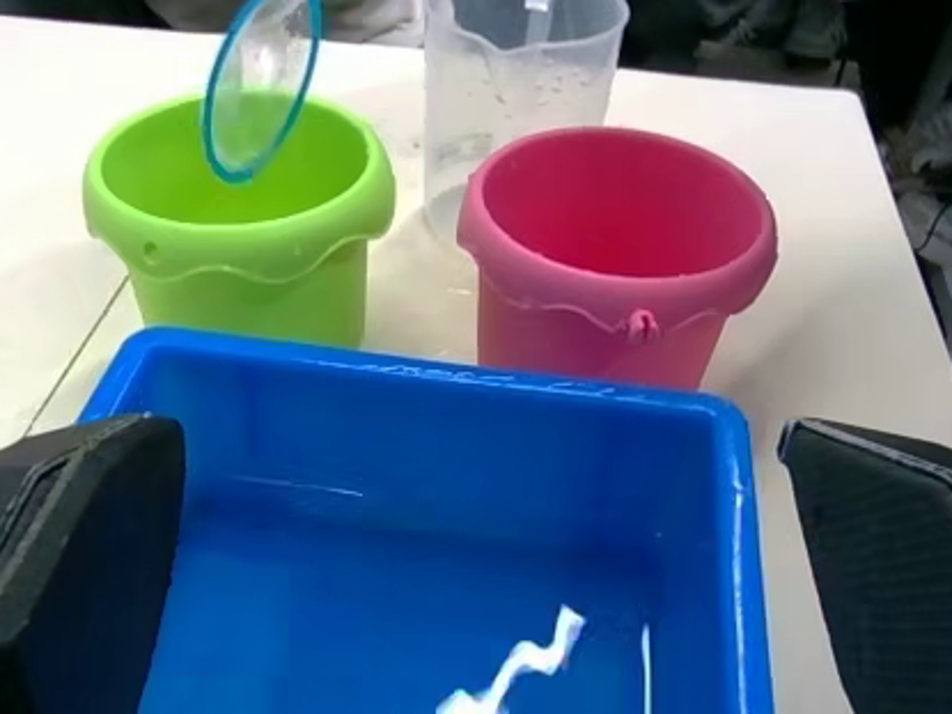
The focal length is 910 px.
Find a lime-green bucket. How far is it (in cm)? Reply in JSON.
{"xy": [264, 258], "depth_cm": 30.4}
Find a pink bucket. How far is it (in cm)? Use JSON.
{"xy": [615, 242], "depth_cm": 37.2}
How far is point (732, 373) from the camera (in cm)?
39.8
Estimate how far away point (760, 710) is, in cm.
20.6
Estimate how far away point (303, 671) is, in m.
0.279
